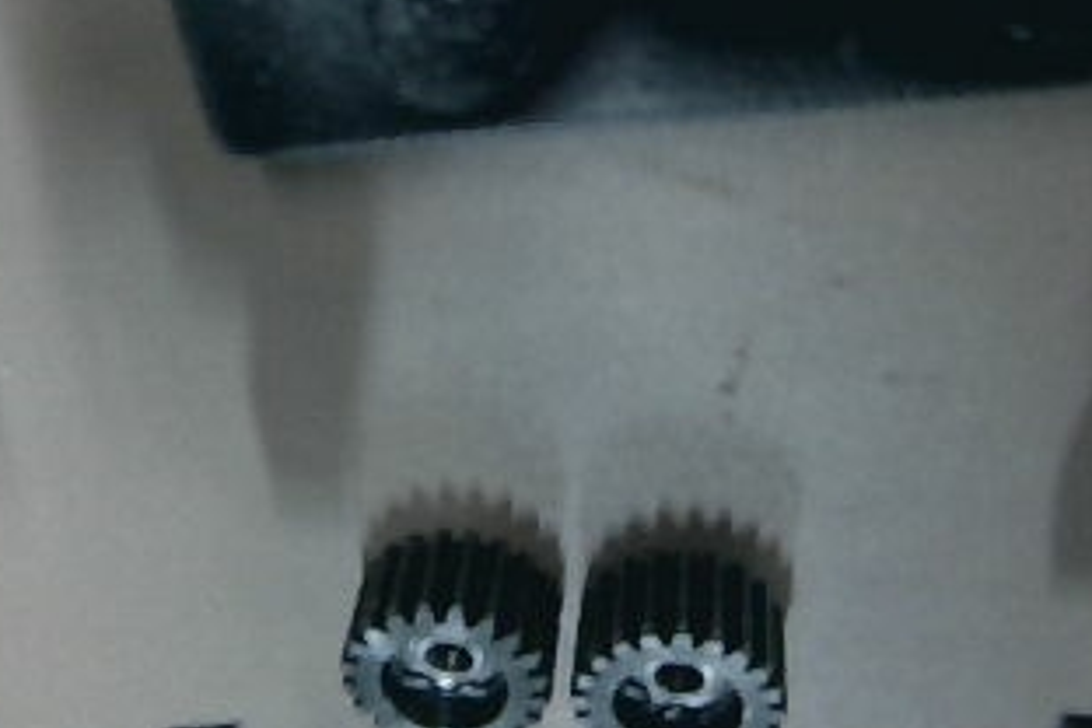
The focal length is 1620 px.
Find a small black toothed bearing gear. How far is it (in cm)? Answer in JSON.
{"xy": [449, 645], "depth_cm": 17.3}
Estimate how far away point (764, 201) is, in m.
0.15
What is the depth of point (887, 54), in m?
0.13
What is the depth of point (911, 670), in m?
0.18
